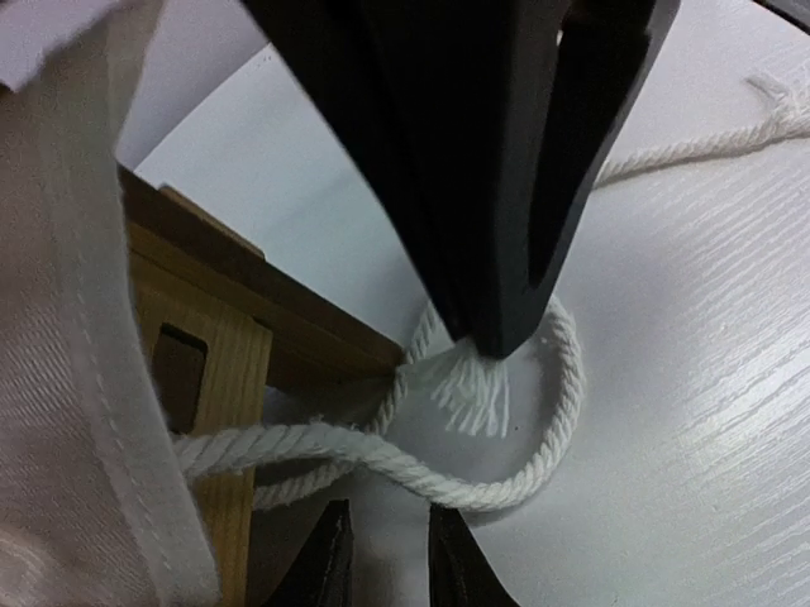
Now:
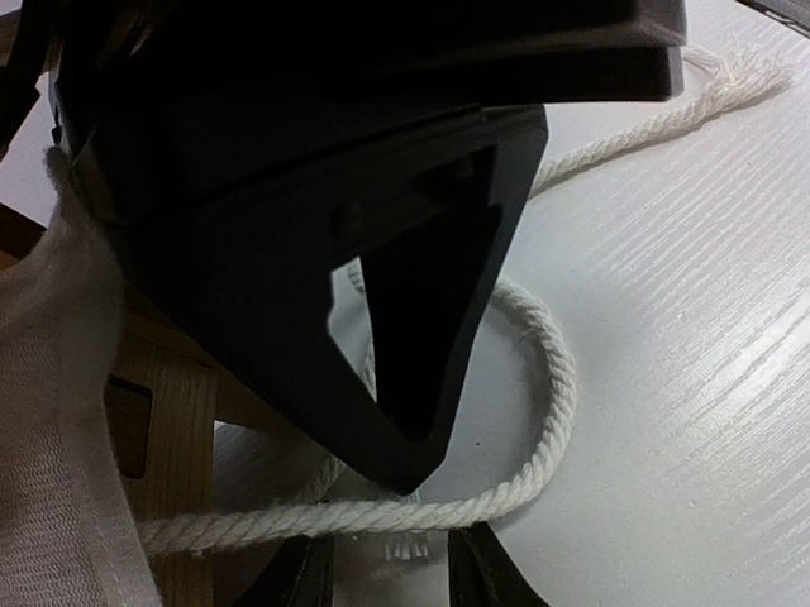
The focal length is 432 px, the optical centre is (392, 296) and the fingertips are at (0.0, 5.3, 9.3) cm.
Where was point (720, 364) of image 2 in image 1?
[755, 380]
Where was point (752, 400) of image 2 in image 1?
[780, 417]
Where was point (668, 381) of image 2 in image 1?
[705, 389]
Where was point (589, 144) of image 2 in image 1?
[656, 147]
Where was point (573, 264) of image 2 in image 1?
[626, 265]
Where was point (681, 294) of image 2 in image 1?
[725, 307]
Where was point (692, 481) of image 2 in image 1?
[716, 487]
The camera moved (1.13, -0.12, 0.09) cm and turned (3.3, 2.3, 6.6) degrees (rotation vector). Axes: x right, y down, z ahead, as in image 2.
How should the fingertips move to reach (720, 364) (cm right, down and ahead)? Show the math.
Same point in image 1: (755, 380)
Lens distortion: too large to triangulate
Depth by eye ~ 8.4 cm
Right of the camera ~ 8.1 cm
Down from the camera ~ 1.7 cm
Offset = (right, down, depth) - fingertips = (8.1, 1.7, 8.4) - (0.0, 5.3, 9.3) = (8.1, -3.6, -0.9) cm
Between the fingers? no
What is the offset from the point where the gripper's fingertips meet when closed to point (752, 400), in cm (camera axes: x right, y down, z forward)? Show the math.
Same point in image 1: (780, 417)
Lens distortion: too large to triangulate
Depth by eye ~ 7.6 cm
Right of the camera ~ 8.6 cm
Down from the camera ~ 2.5 cm
Offset = (right, down, depth) - fingertips = (8.6, 2.5, 7.6) - (0.0, 5.3, 9.3) = (8.6, -2.8, -1.7) cm
Between the fingers? no
